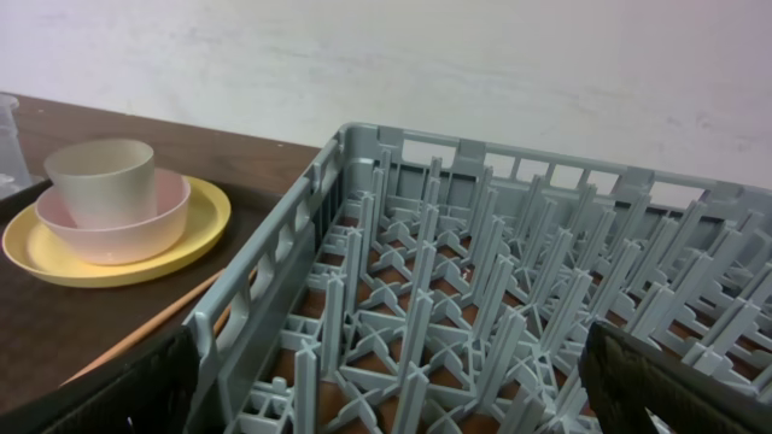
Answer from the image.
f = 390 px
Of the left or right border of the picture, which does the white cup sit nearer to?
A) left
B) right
A)

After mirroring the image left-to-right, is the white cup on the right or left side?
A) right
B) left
A)

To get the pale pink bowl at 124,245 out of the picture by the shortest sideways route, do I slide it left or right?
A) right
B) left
B)

